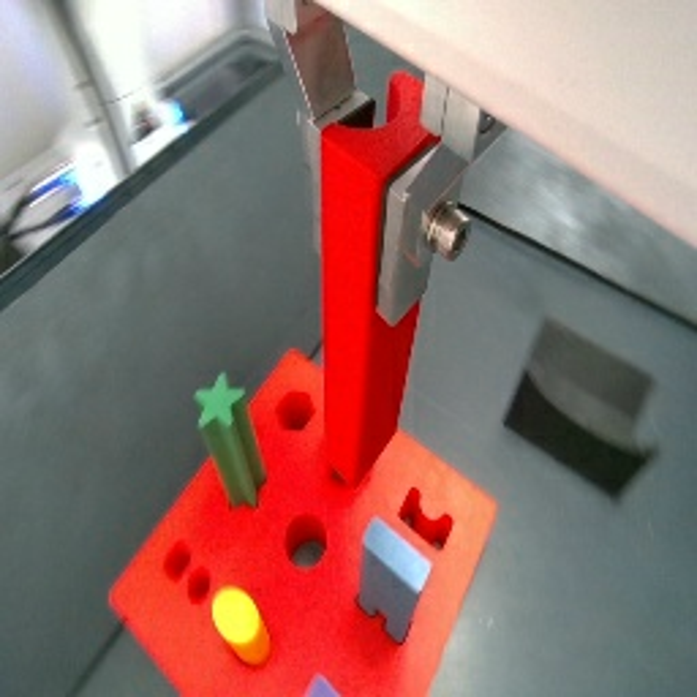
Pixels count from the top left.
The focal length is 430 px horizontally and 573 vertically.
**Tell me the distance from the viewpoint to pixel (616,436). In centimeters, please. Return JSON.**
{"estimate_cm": 44.2}

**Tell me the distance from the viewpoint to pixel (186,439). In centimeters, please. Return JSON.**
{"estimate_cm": 40.7}

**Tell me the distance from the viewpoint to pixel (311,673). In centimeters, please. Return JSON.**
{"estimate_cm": 30.8}

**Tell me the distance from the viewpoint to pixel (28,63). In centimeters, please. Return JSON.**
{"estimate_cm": 67.5}

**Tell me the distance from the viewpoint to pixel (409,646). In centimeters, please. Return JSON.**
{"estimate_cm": 31.5}

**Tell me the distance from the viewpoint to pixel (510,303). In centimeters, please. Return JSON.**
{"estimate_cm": 54.2}

